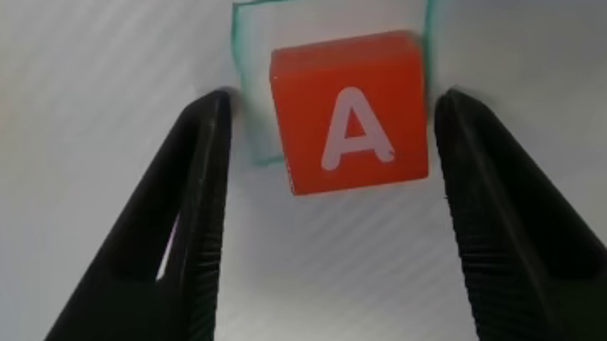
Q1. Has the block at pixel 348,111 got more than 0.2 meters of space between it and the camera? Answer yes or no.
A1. no

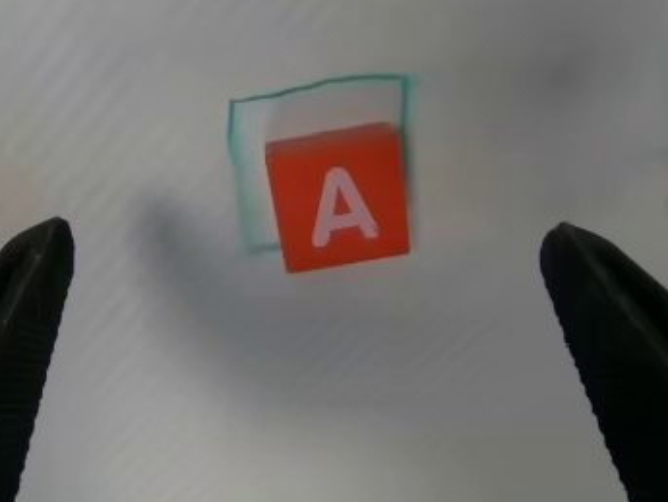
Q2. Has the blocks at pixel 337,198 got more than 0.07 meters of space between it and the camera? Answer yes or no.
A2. yes

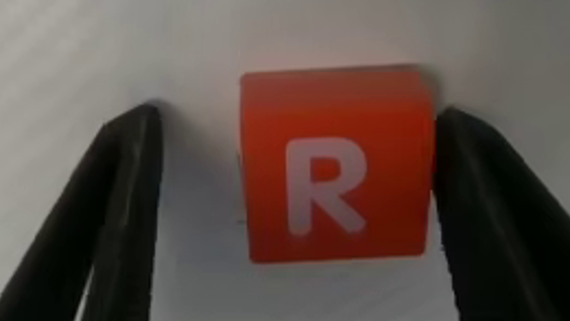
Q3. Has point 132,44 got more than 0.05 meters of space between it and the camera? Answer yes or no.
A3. yes

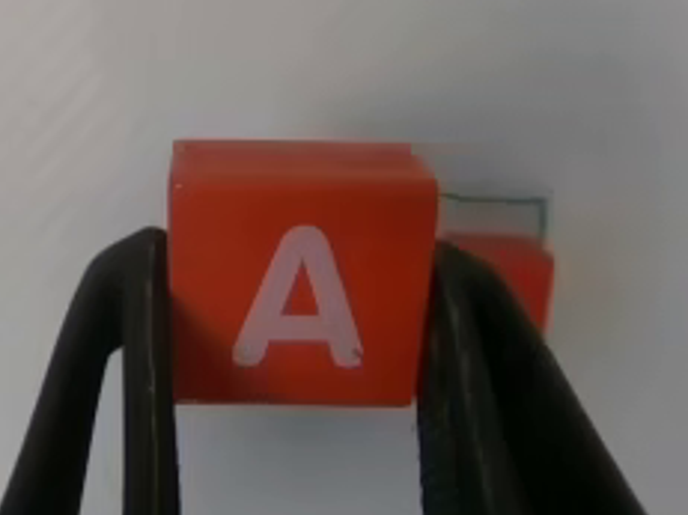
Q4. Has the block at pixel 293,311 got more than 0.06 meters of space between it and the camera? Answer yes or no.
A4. yes

